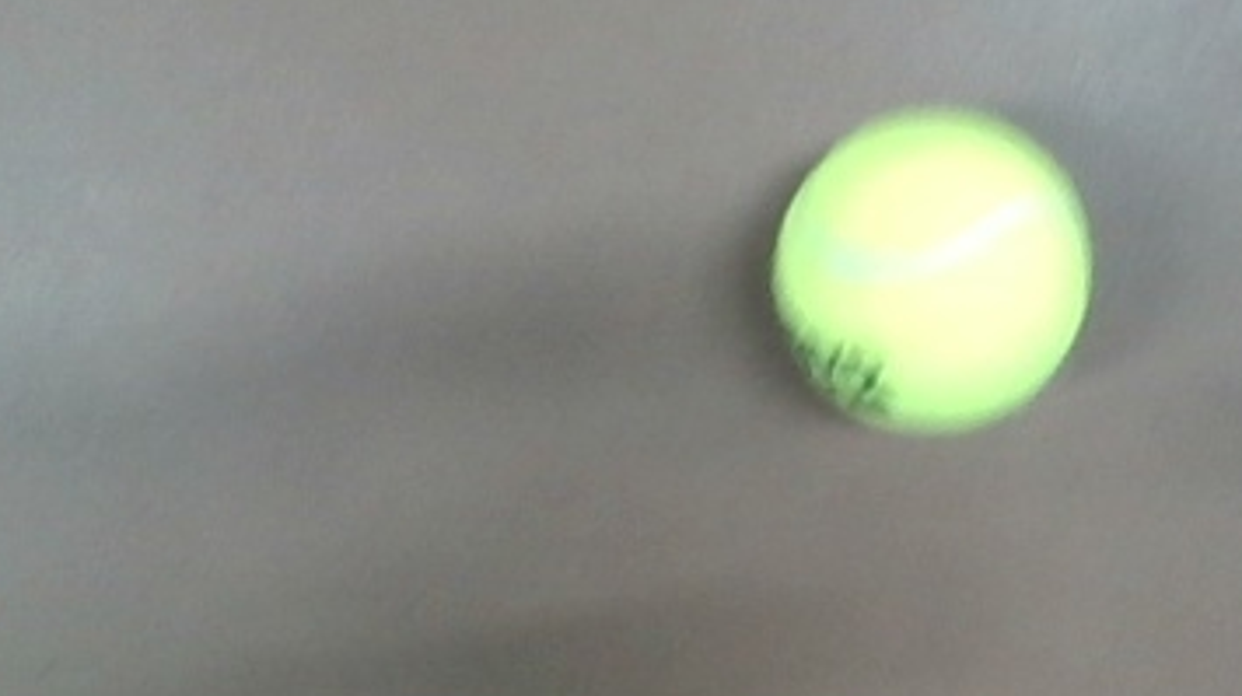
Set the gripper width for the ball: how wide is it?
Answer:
~68 millimetres
